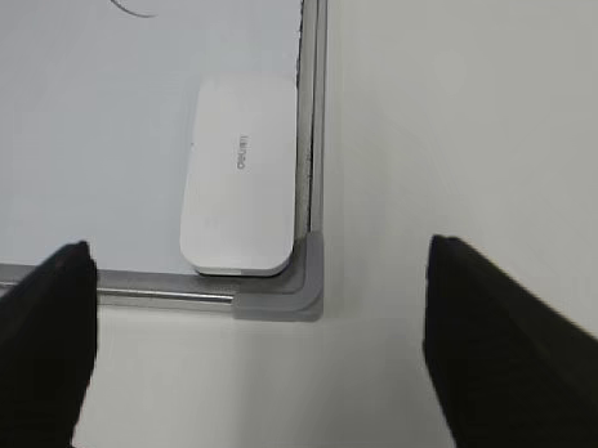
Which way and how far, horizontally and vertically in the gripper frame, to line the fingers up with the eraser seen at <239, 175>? Left 0.7 centimetres, down 8.6 centimetres.
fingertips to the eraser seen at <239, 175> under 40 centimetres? Yes.
